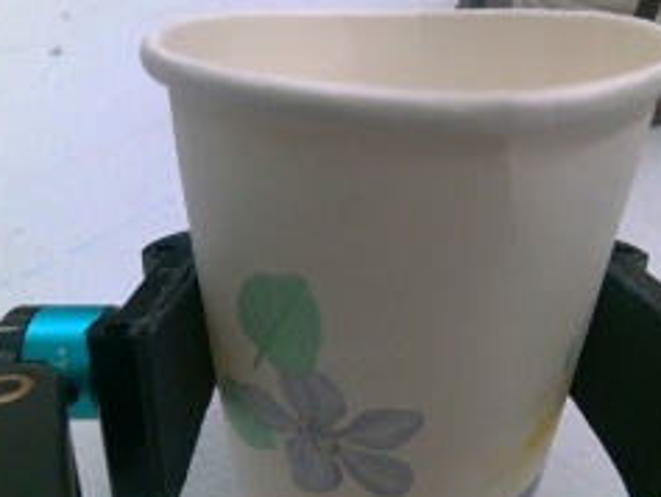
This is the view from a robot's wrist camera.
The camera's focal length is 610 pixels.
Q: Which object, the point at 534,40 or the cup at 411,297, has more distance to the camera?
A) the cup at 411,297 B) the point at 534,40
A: B
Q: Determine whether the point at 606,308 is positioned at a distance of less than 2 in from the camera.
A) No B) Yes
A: A
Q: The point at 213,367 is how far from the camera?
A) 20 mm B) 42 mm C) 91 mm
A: C
